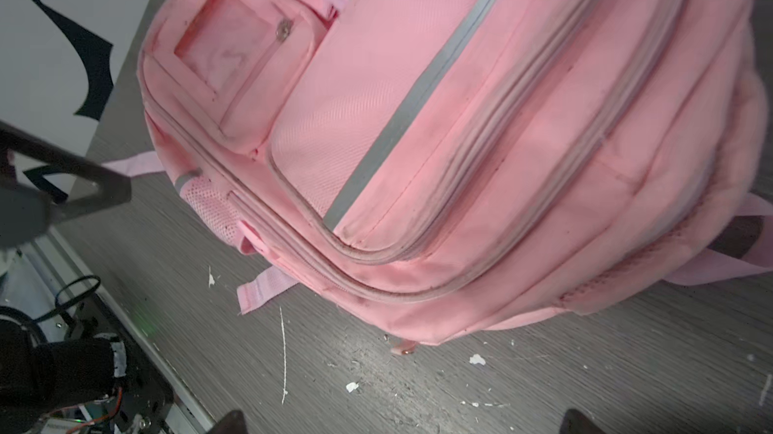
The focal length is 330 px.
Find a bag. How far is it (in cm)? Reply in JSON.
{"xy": [464, 117], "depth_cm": 15.1}
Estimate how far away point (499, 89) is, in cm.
14.3
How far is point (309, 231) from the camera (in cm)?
19.3
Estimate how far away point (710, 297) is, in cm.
19.1
